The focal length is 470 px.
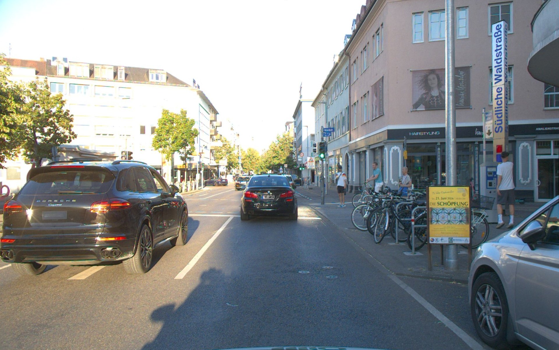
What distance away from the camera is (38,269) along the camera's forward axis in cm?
715

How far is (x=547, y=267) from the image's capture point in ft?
11.4

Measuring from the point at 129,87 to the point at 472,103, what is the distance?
66.3m

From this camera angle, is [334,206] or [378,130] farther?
[378,130]

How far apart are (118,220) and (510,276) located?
4.70 m

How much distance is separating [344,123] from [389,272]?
1363 inches

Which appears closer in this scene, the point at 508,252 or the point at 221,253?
the point at 508,252

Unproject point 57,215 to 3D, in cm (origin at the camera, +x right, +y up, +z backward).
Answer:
(-304, -55, -632)

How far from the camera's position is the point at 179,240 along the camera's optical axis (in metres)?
9.71

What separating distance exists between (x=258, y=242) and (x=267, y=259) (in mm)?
2059

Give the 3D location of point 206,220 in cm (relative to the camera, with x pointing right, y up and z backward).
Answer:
(-255, -152, -1553)

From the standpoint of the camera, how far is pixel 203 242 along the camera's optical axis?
1050 centimetres

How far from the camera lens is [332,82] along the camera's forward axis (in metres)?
49.2

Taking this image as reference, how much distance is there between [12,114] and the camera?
20088mm

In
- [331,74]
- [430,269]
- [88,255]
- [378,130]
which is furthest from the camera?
[331,74]

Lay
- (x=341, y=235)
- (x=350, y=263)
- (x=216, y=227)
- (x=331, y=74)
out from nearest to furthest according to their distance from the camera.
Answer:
1. (x=350, y=263)
2. (x=341, y=235)
3. (x=216, y=227)
4. (x=331, y=74)

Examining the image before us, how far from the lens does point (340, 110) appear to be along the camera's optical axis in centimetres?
4410

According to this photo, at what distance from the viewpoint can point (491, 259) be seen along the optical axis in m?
4.26

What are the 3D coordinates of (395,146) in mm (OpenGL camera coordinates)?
(6184, 1359, -26009)

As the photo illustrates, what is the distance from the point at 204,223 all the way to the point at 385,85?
16010 mm

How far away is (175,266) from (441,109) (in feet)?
68.0

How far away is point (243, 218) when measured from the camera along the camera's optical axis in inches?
597

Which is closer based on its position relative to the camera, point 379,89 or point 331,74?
point 379,89
